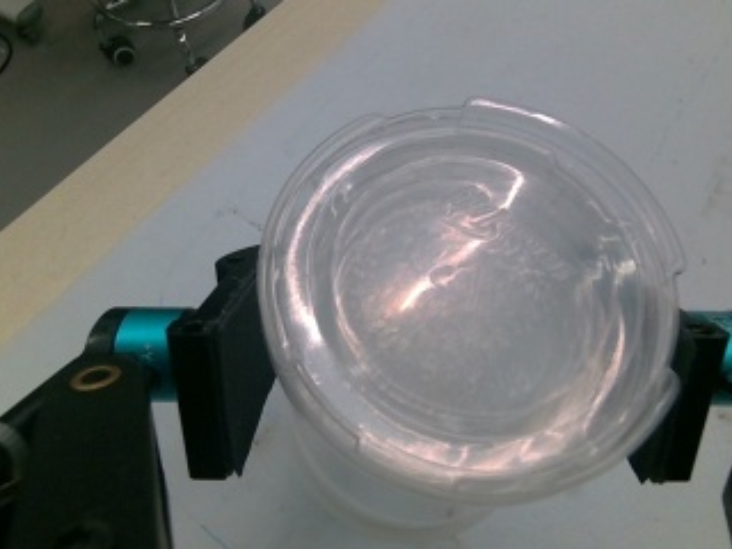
Point column 518, row 62 is at a depth of 32.1 centimeters.
Behind point column 273, row 470, at a greater camera distance, sits point column 275, row 97, by 8.5 centimeters.
The scene depth at point column 67, row 51 is 119.5 centimeters.
Of point column 21, row 177 and point column 552, row 51, the camera is closer to point column 552, row 51.
Point column 21, row 177 lies at a distance from point column 634, row 161 of about 117.9 centimeters.
Relative to the camera, point column 634, row 161 sits at a depth of 29.0 centimeters.
Taking depth into account, point column 273, row 470 and point column 518, row 62 are 28.4 centimeters apart.
Straight-line distance, point column 67, row 51 to point column 552, row 51: 126.6 centimeters.
